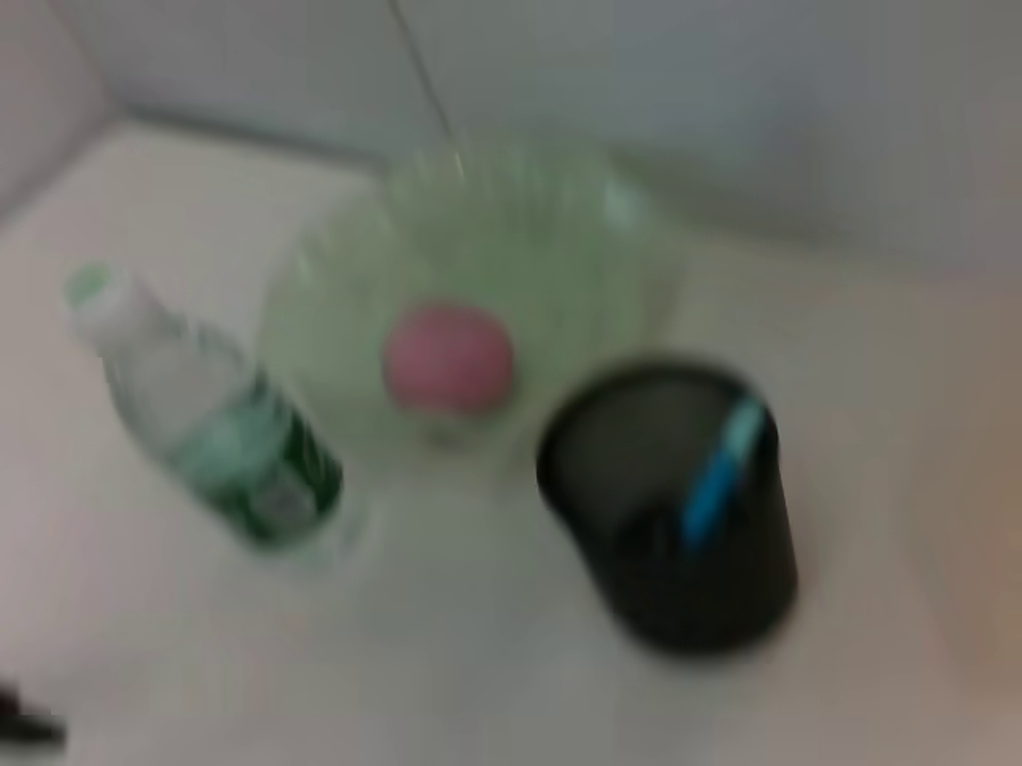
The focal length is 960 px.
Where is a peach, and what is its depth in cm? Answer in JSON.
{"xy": [449, 358], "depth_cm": 45.8}
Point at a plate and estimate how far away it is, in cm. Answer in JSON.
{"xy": [606, 238], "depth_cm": 50.7}
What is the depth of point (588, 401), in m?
0.355
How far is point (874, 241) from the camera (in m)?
0.471
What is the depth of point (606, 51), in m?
0.462
